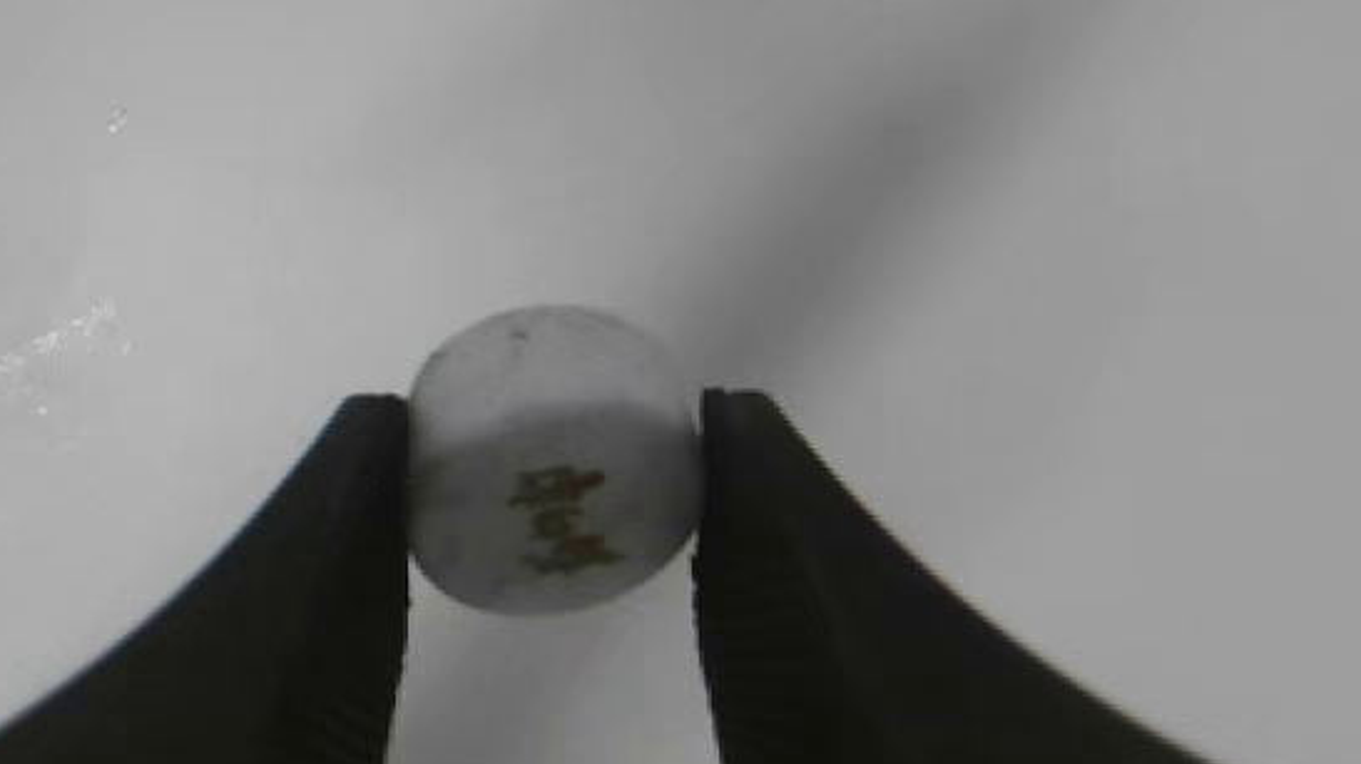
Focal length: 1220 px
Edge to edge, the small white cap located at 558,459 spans 25 mm.
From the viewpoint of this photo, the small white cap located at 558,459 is 103 mm away.
